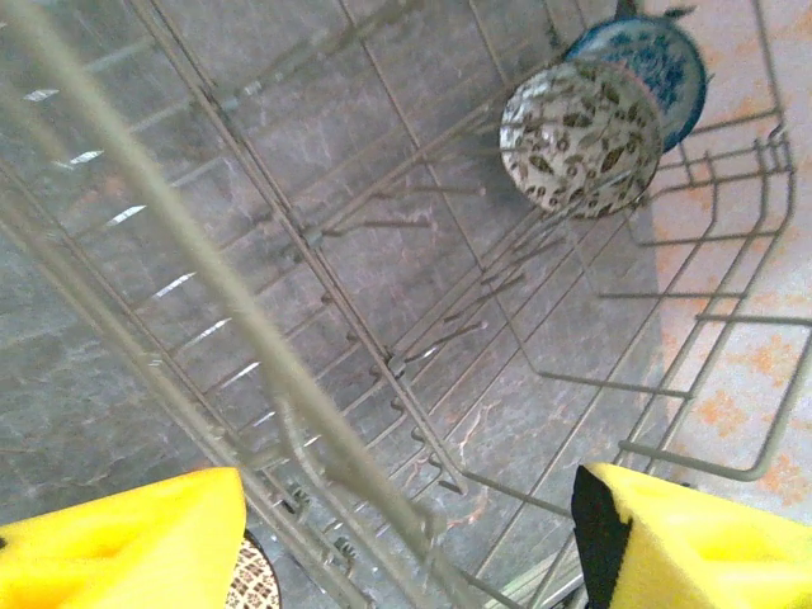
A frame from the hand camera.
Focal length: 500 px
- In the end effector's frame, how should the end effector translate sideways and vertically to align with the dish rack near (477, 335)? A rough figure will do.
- right 6 cm, down 14 cm
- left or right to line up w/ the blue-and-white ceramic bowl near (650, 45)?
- right
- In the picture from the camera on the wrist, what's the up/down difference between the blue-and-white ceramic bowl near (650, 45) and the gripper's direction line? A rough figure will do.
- up 9 cm
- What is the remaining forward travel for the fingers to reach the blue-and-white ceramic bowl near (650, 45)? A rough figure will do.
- about 36 cm
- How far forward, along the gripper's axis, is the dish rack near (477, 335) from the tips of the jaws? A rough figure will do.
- about 30 cm
